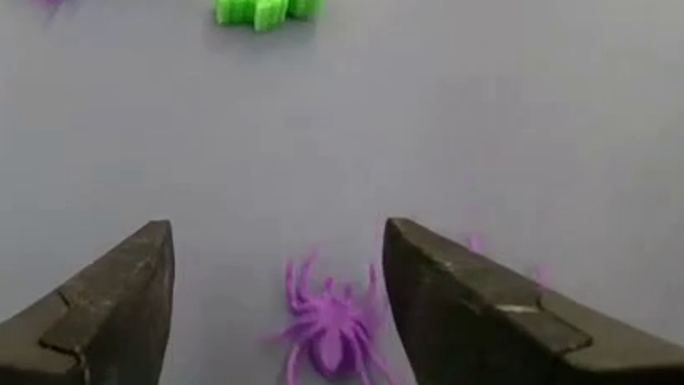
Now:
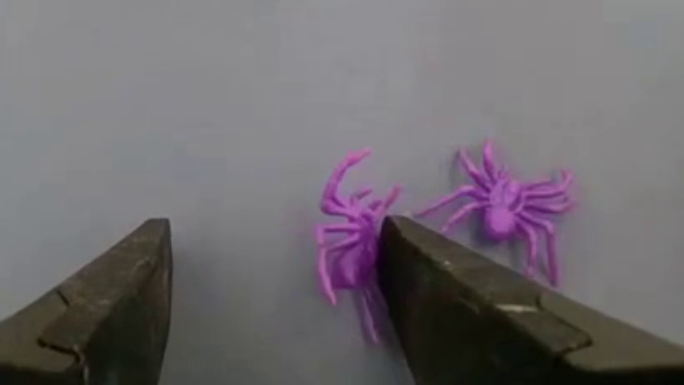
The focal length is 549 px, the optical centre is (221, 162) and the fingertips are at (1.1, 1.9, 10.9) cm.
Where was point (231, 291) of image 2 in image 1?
[209, 366]
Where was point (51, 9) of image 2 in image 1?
[67, 71]
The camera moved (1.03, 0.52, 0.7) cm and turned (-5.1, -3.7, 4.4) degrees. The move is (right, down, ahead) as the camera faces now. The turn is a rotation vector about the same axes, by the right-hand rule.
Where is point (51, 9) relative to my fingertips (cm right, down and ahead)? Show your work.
Same point in image 1: (67, 71)
Lens distortion: small
With the camera's turn undone = (67, 71) rotated by (5.1, 3.7, -4.4) degrees = (94, 33)
Parallax in x = 94 − 51 = 43 px
Pixels from centre = 94 − 221 = -127 px
Depth = (focal length × move right − pixels from centre × move ahead) ÷ parallax = (549 × 1.03 − (-127) × 0.7) ÷ 43 = (565.47 − (-88.9)) ÷ 43 = 654.37 ÷ 43 = 15.2 cm
Right of the camera = (x − centre x) × depth ÷ focal length = (51 − 221) × 15.2 ÷ 549 = -4.7 cm
Down from the camera = (y − centre y) × depth ÷ focal length = (9 − 162) × 15.2 ÷ 549 = -4.2 cm
From the fingertips = (right, down, depth) − fingertips = (-4.7, -4.2, 15.2) − (1.1, 1.9, 10.9) = (-5.8, -6.1, 4.3) cm
Would closing now pinch that exact spot? no
